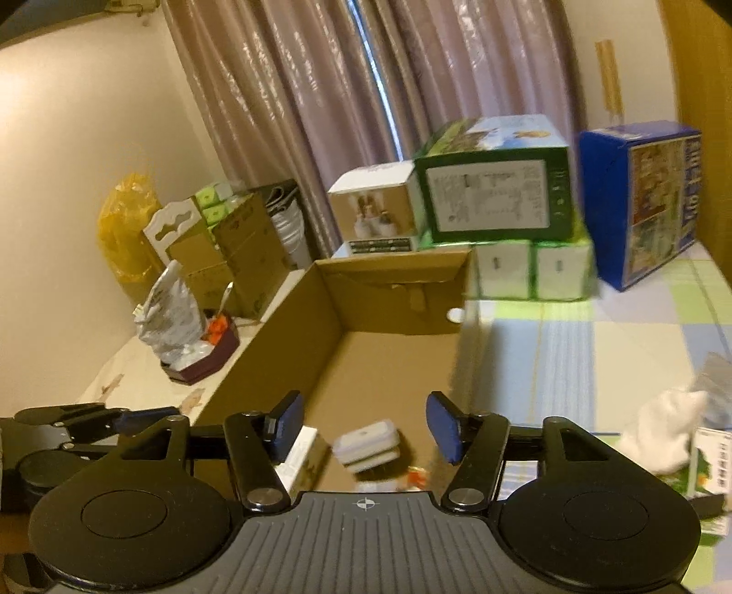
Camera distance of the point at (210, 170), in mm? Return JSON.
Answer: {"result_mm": 1767}
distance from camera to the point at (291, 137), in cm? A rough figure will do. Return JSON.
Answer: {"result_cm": 145}
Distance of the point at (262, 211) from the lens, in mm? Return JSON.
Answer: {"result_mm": 1374}
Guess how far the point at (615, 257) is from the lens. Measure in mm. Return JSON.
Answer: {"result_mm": 398}
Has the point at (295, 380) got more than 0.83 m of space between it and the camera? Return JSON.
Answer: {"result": false}
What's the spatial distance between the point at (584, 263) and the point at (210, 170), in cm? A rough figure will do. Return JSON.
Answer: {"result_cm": 200}
